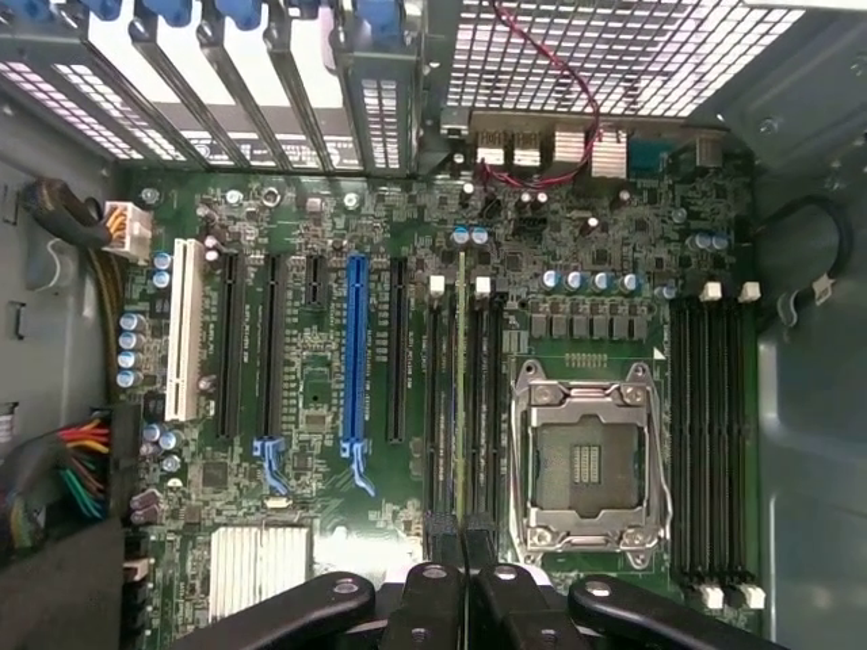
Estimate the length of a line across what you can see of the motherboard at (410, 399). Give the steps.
Real size ~ 30.6 cm
Endpoints: (144, 410), (754, 386)
Apparent size = sqrt((754 - 144)**2 + (410 - 386)**2) = 610 px
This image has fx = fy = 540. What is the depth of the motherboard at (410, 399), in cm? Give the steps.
Distance from the camera = focal length * real size / apparent size = 540 * 30.6 / 610 = 27.1 cm
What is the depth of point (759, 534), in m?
0.271
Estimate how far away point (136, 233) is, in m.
0.246
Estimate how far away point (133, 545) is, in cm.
25.0
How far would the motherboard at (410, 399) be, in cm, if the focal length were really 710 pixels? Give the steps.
Distance from the camera = focal length * real size / apparent size = 710 * 30.6 / 610 = 35.6 cm
